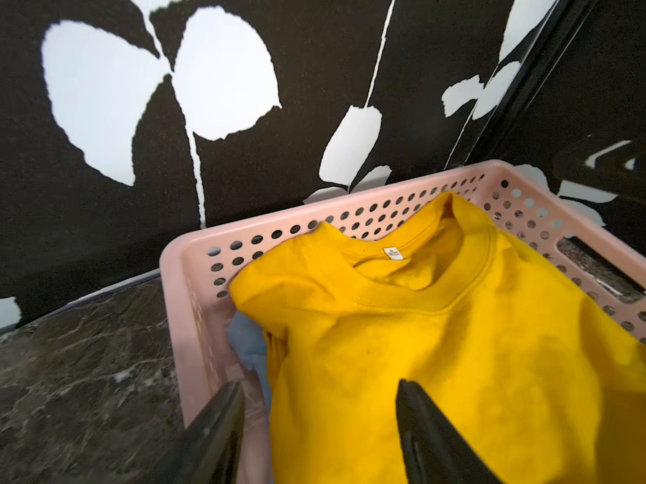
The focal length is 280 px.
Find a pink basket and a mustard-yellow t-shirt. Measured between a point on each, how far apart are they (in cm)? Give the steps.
Pink basket: at (188, 254), depth ≈ 17.3 cm
Mustard-yellow t-shirt: at (443, 360), depth ≈ 17.5 cm
Difference across the image ≈ 17.4 cm
Depth difference = 17.5 - 17.3 = 0.2 cm
Total distance = sqrt(difference across the image^2 + depth difference^2) = sqrt(17.4^2 + 0.2^2) = 17.4 cm
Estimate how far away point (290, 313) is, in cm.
18.1
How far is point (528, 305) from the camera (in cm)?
20.3
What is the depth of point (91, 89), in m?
0.164
